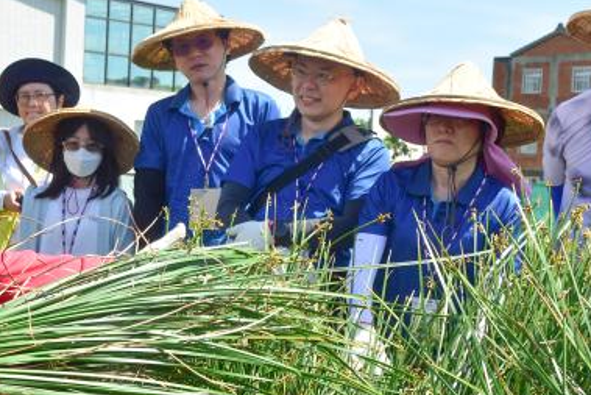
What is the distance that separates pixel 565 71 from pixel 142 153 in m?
45.5

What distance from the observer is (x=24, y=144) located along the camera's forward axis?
4637 mm

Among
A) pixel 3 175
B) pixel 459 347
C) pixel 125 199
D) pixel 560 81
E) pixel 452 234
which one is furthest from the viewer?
pixel 560 81

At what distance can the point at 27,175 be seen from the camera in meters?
5.17

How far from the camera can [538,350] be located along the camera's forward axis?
1897 mm

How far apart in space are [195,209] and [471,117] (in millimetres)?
1250

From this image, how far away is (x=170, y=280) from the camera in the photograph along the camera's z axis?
2.14 metres

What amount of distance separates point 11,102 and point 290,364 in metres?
3.41

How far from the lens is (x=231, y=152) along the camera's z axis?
446 cm

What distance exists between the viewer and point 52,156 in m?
4.65

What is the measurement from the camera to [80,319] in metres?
2.00

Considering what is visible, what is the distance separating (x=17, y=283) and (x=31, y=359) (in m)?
0.33

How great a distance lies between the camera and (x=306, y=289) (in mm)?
2151

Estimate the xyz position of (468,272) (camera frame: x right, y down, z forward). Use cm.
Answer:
(42, 18, 306)

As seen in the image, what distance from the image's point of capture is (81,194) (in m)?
4.41

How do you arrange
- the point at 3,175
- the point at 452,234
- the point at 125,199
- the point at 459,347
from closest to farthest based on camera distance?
the point at 459,347 → the point at 452,234 → the point at 125,199 → the point at 3,175

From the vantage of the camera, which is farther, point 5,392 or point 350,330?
point 350,330

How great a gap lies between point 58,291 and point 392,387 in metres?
0.62

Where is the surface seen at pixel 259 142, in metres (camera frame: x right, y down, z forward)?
(-0.12, -0.18, 4.06)

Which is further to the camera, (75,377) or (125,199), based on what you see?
(125,199)

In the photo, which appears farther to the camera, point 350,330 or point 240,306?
point 350,330

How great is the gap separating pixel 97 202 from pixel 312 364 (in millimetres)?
2230

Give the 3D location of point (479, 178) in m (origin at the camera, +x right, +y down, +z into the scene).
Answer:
(0.52, -0.05, 3.61)
